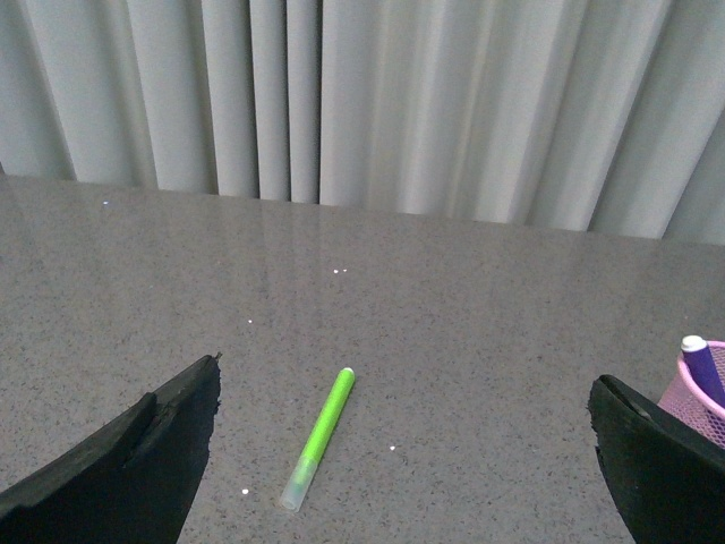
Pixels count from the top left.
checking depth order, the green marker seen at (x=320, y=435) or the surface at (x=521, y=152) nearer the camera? The green marker seen at (x=320, y=435)
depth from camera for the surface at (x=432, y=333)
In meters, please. Around 0.473 m
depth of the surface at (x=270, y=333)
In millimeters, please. Around 462 mm
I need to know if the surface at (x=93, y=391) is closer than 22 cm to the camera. No
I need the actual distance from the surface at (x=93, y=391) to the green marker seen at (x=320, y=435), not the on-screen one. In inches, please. Around 8.0 in
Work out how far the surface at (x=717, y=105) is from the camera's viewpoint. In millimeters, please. Around 590 mm
